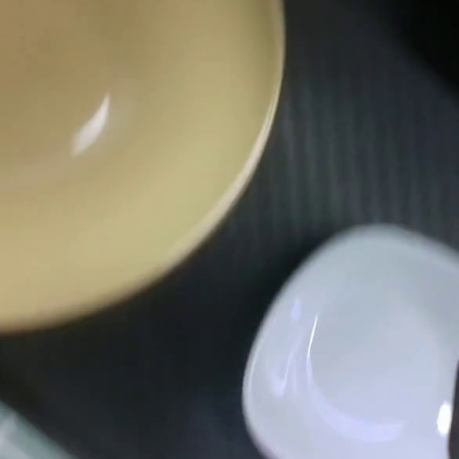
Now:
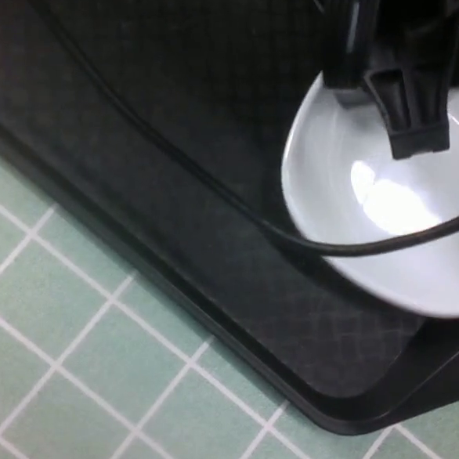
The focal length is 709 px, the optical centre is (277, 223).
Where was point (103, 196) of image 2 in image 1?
[64, 412]
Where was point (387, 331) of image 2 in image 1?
out of view
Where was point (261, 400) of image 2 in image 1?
out of view
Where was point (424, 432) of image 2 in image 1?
out of view
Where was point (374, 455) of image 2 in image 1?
out of view
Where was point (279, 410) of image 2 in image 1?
out of view
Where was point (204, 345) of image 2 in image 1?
out of view
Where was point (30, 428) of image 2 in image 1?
out of view
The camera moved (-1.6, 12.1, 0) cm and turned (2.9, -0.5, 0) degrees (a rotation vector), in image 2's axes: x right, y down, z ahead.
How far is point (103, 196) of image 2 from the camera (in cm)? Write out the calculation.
In image 1: (64, 412)
Lens distortion: small
Corrected for the turn = (64, 412) rotated by (-2.9, 0.5, 0) degrees = (68, 450)
Shift in y = 450 - 196 = 254 px
Pixels from centre = 450 - 223 = 227 px
Depth = (focal length * move down - pixels from centre * move ahead) / shift = (709 * 12.1 - 227 * 0) / 254 = (8578.9 - 0) / 254 = 8578.9 / 254 = 33.8 cm
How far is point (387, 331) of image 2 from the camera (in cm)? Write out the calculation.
In image 1: out of view, so can't triangulate
Depth ≈ 34.9 cm
